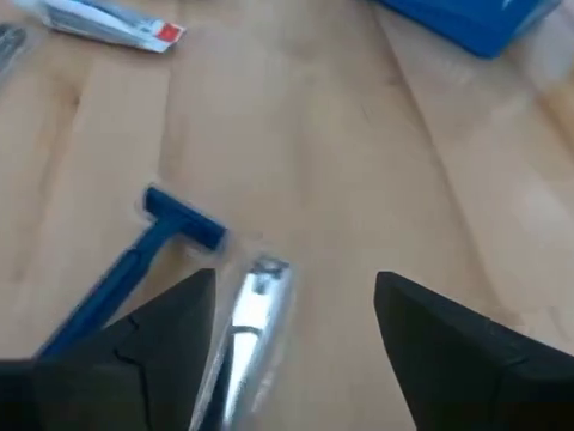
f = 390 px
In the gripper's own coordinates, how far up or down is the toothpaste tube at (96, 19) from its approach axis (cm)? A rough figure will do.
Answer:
8 centimetres up.
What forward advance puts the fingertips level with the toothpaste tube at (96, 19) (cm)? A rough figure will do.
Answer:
16 centimetres forward.
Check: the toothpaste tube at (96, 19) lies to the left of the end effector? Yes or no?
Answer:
Yes
